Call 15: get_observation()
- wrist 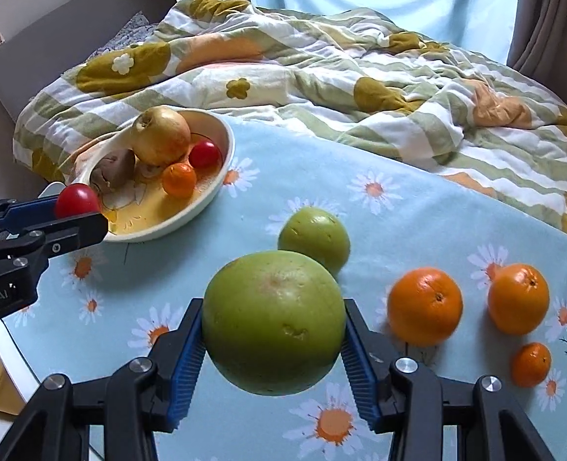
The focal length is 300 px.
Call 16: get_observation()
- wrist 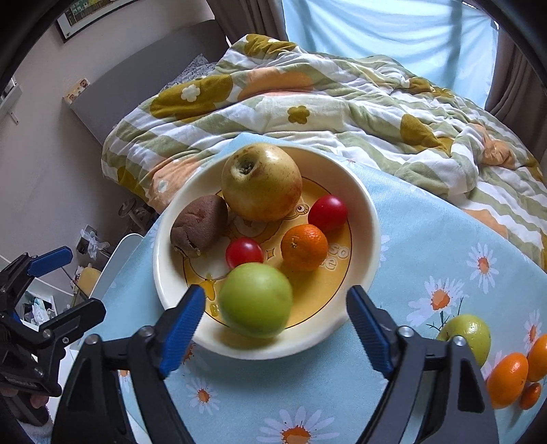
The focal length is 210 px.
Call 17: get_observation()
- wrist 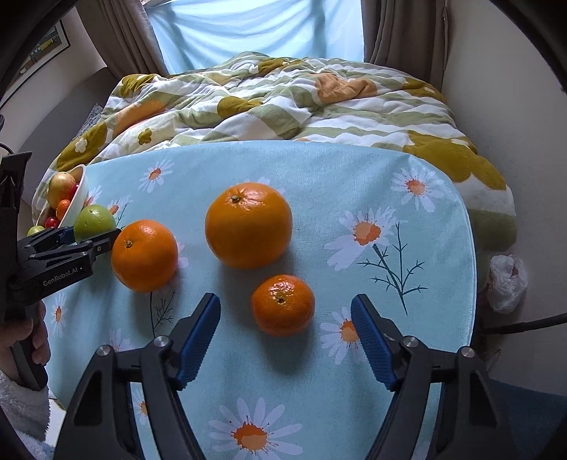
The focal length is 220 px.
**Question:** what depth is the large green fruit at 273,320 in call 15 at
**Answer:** approx. 85 millimeters

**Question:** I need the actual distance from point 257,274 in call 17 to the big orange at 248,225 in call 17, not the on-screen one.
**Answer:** approx. 47 millimeters

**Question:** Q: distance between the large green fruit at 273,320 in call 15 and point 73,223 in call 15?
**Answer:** approx. 122 millimeters

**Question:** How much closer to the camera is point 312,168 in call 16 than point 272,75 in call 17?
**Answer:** 531 millimeters

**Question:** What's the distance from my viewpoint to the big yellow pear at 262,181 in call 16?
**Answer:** approx. 154 millimeters

